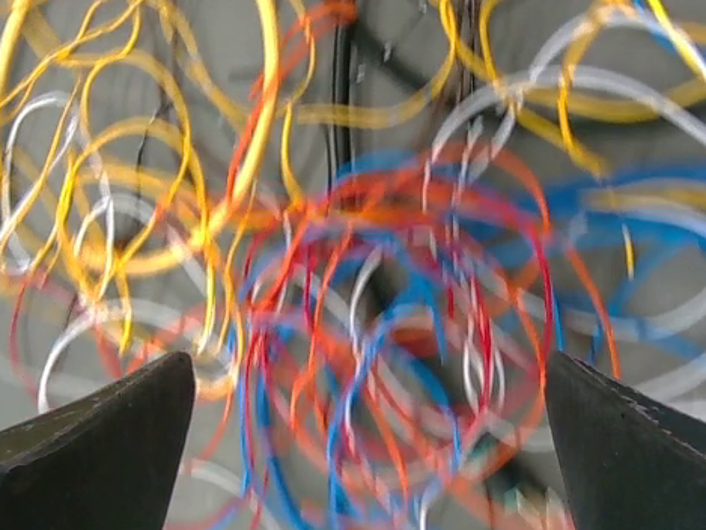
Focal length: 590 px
From the viewpoint of this photo, pixel <444, 362> is 23.0 cm away.
From the viewpoint of this photo, pixel <623, 67> is 19.1 cm away.
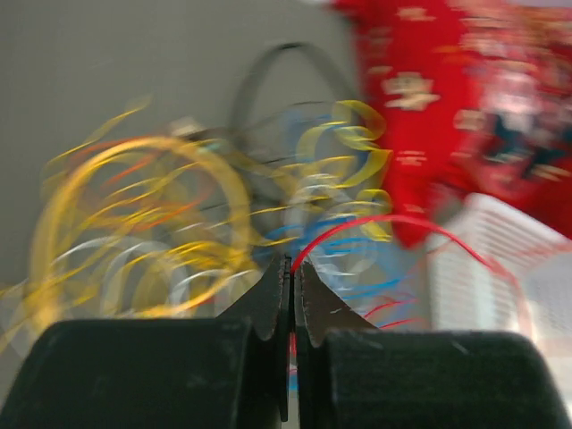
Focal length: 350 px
From the viewpoint of this photo, pixel <17, 356> is 24.2 cm away.
From the viewpoint of this photo, pixel <405, 91> is 50.6 cm away.
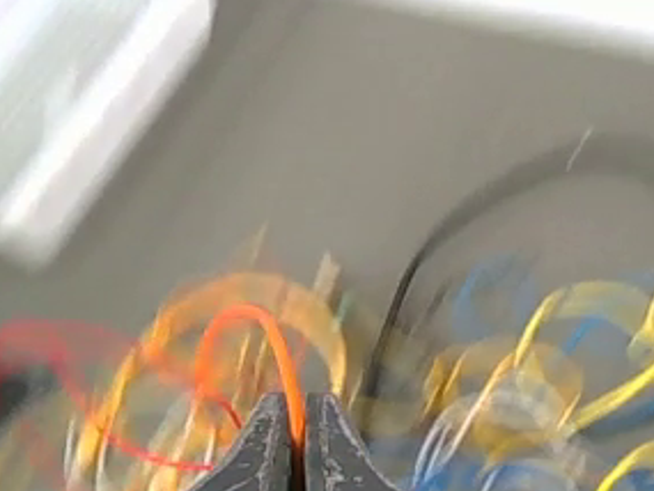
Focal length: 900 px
From the viewpoint of this photo, pixel <359, 42> is 81.9 cm away.
From the viewpoint of this photo, pixel <421, 347> is 64.9 cm away.
